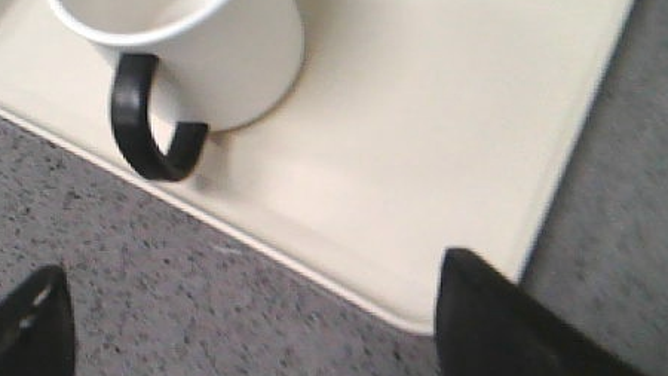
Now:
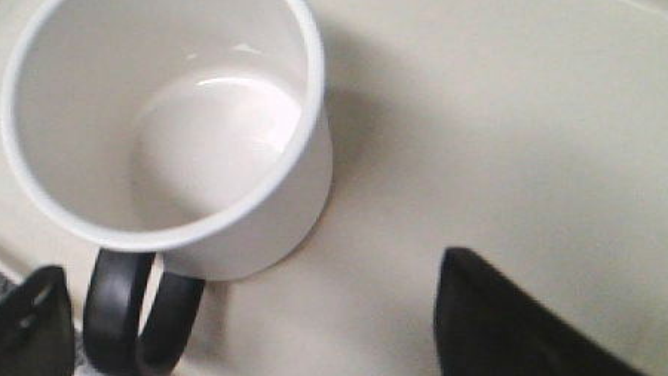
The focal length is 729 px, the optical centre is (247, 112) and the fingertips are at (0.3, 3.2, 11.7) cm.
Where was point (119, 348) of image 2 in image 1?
[138, 134]
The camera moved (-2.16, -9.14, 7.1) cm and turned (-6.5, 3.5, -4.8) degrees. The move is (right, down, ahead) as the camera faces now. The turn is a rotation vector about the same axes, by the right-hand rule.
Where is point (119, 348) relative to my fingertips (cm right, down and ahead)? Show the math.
In image 1: (138, 134)
Lens distortion: small
With the camera's turn undone = (138, 134) rotated by (6.5, -3.5, 4.8) degrees = (94, 40)
Shift in y = 40 − 348 = -308 px
Pixels from centre = 40 − 112 = -72 px
Depth = (focal length × move down − pixels from centre × move ahead) / shift = (729 × (-9.14) − (-72) × 7.1) / (-308) = (-6663.06 − (-511.2)) / (-308) = -6151.86 / (-308) = 20.0 cm
Right of the camera = (x − centre x) × depth / focal length = (119 − 247) × 20.0 / 729 = -3.5 cm
Down from the camera = (y − centre y) × depth / focal length = (348 − 112) × 20.0 / 729 = 6.5 cm
Offset = (right, down, depth) − fingertips = (-3.5, 6.5, 20.0) − (0.3, 3.2, 11.7) = (-3.8, 3.3, 8.3) cm
Between the fingers? no
